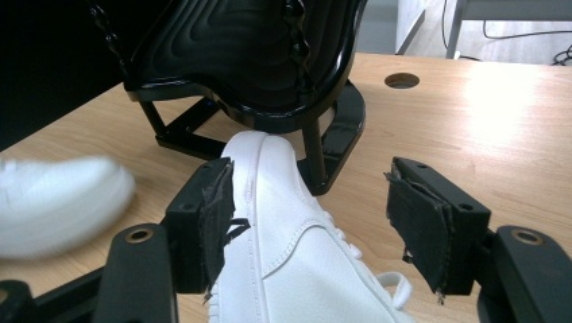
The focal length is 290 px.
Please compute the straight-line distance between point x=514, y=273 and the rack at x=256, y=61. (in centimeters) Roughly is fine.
27 centimeters
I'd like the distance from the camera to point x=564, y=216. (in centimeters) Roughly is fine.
24 centimeters
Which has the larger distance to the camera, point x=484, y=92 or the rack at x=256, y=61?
point x=484, y=92
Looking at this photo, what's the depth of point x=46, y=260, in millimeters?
305 millimeters
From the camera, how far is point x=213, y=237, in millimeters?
83 millimeters
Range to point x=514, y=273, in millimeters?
56 millimeters
